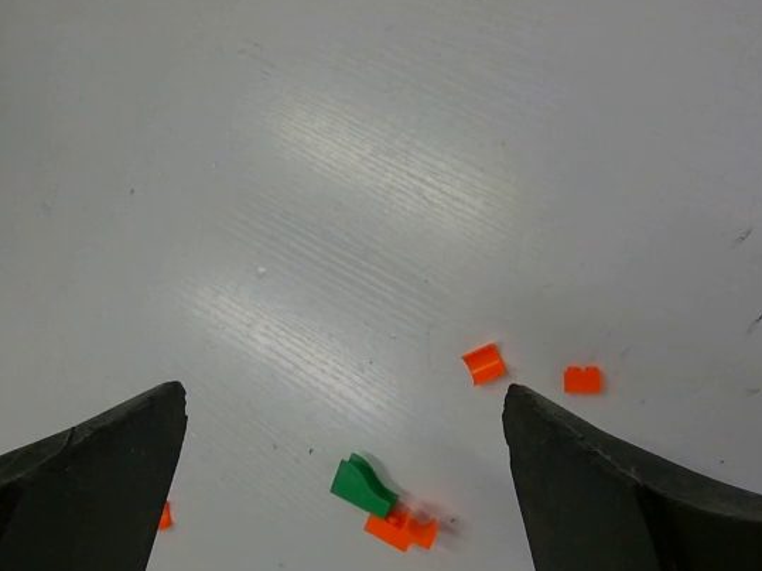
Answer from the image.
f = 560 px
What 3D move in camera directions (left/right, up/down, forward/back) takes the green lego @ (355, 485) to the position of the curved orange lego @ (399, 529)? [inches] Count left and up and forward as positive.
[-0.9, -0.7, -0.4]

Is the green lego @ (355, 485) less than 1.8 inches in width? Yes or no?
Yes

